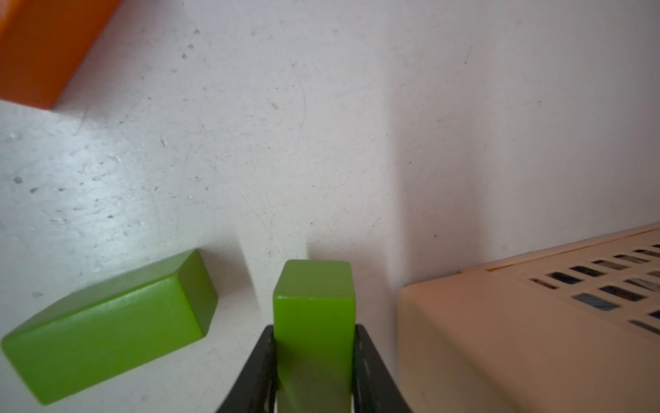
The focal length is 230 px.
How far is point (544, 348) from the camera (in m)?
0.089
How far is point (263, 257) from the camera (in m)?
0.125
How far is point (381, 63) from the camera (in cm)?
12.4
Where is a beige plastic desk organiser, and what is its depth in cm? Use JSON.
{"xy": [532, 333], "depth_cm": 9.7}
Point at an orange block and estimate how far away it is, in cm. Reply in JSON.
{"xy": [49, 30], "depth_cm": 7.6}
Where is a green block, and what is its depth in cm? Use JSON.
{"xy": [315, 293], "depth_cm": 8.3}
